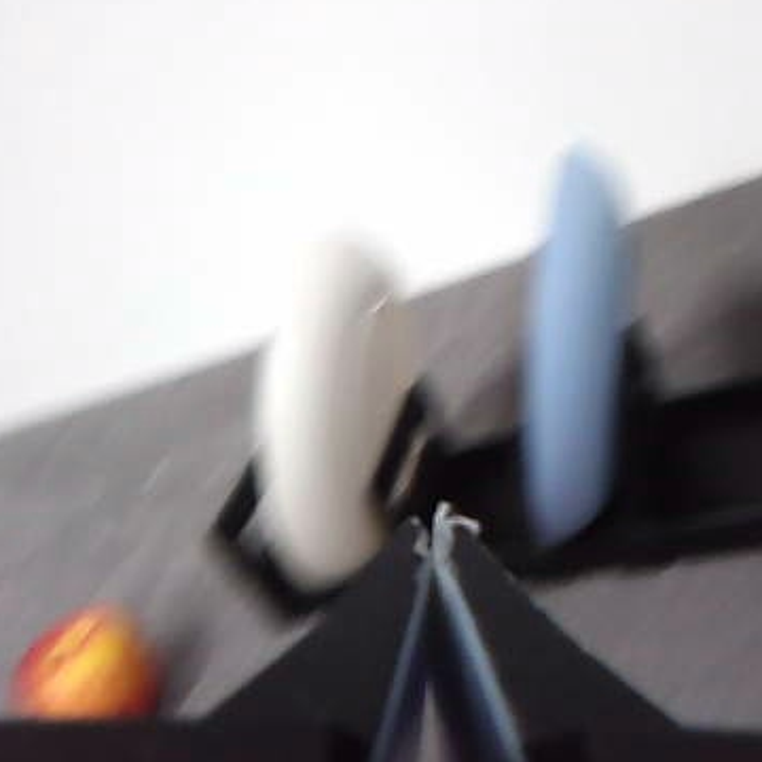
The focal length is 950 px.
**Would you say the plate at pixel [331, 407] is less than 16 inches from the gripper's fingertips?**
yes

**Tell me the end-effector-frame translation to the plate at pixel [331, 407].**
left by 2.1 inches, down by 4.4 inches and forward by 11.5 inches

